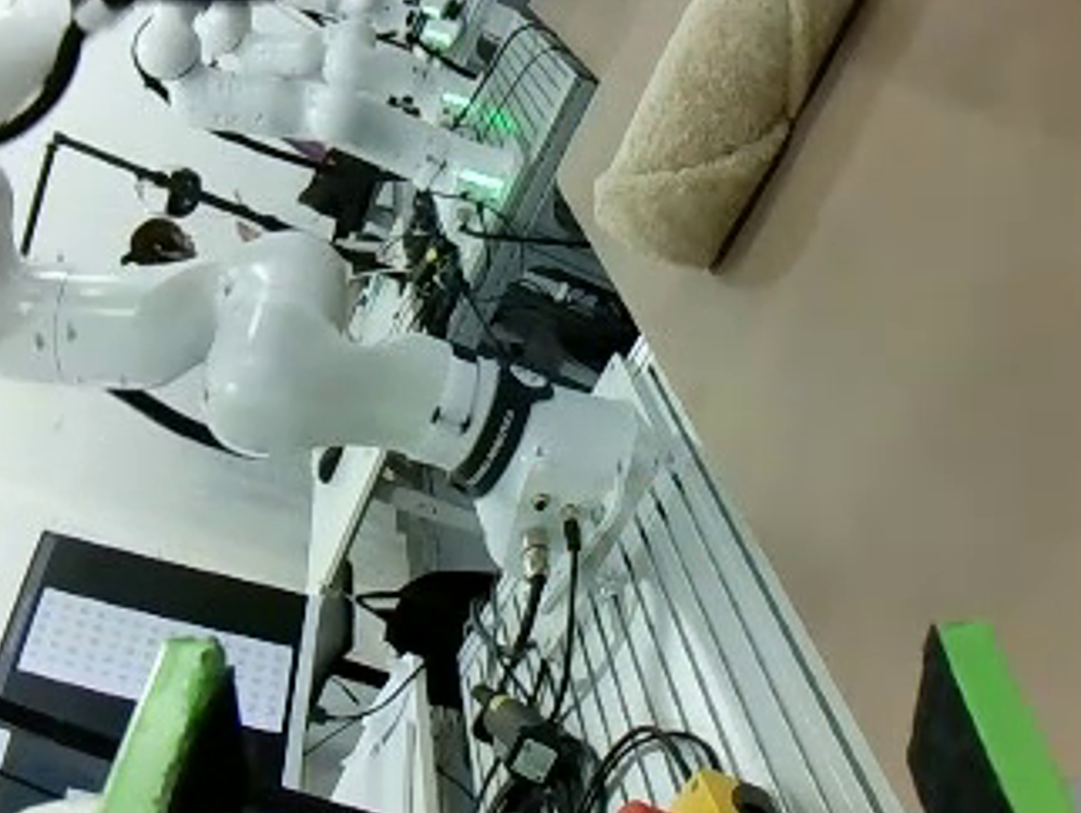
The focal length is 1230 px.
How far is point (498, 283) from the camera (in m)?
2.210
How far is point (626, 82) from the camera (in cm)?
113.2
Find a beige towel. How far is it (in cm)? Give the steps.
Location: (760, 28)
Edge pixels: (660, 65), (788, 132)
Size in pixels = sqrt((788 - 660)^2 + (132 - 65)^2) = 144 px
Real size: about 8.7 cm
Distance = focal length * real size / size in pixels = 1230 * 8.7 / 144 = 74.3 cm
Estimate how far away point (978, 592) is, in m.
0.426
